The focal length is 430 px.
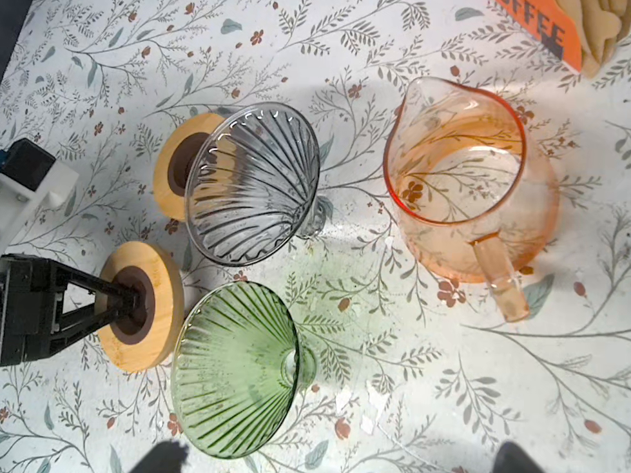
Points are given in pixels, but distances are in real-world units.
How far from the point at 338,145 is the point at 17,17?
2.273 feet

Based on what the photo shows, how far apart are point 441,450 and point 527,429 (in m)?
0.053

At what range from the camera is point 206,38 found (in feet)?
1.594

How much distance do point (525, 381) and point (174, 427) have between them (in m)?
0.279

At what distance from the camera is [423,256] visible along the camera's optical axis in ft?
0.933

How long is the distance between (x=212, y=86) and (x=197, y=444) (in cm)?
33.2

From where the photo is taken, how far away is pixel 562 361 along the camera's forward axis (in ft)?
0.822

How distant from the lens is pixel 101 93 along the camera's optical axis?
559 millimetres

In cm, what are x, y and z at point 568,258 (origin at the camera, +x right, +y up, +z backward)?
(15.7, -1.2, -26.1)

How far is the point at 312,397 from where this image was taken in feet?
1.058

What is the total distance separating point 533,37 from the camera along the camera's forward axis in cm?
30.5

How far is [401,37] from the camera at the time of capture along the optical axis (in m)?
0.361

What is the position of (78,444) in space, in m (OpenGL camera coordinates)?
(-0.219, -0.181, -0.425)

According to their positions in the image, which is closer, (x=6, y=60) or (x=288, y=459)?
(x=288, y=459)

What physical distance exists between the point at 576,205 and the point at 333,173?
0.594ft

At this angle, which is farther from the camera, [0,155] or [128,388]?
[128,388]

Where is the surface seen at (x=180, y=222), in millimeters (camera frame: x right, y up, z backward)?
(-131, 14, -434)

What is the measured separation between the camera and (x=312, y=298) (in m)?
0.343

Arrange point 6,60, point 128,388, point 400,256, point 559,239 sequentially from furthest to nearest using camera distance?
point 6,60, point 128,388, point 400,256, point 559,239

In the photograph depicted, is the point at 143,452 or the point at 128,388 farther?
the point at 128,388

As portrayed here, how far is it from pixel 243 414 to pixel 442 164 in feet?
0.701

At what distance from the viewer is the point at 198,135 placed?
1.362 feet

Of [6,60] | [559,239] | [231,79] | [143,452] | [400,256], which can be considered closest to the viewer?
[559,239]
